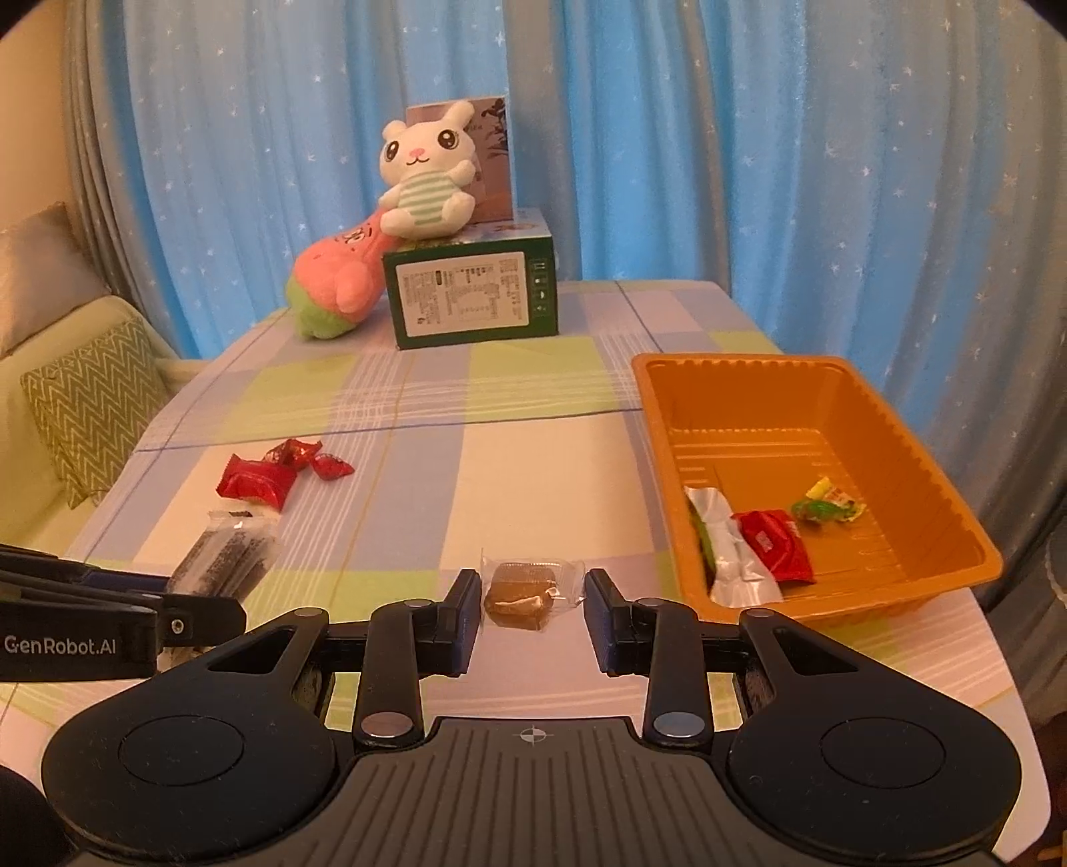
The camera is 264 millimeters above the work surface.
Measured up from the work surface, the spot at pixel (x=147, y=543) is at 0 millimeters.
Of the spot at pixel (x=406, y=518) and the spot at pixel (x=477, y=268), the spot at pixel (x=406, y=518) is lower.
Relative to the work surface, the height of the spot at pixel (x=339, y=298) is 72 millimeters.
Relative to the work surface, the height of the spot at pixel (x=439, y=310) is 48 millimeters.
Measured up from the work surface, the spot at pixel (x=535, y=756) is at 205 millimeters.
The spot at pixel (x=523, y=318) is 27 millimeters above the work surface.
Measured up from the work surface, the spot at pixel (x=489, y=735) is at 204 millimeters.
